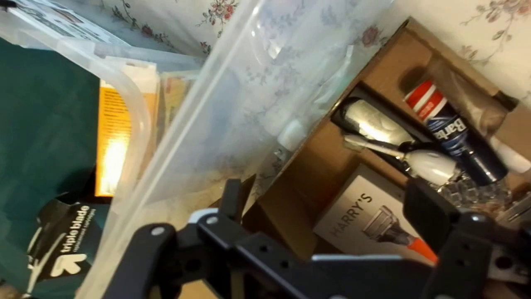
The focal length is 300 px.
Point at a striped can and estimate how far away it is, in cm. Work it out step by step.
Position in the image: (463, 142)
Edges: (415, 88), (496, 181)
Size in pixels = √((496 - 415)² + (181 - 88)²) = 123 px
True size ≈ 12.5 cm
Depth = focal length × true size / size in pixels = 300 × 12.5 / 123 = 30.5 cm
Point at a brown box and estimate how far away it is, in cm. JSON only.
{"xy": [283, 215], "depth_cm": 39.0}
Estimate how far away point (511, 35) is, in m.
0.317
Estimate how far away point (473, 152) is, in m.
0.312
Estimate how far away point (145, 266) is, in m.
0.088
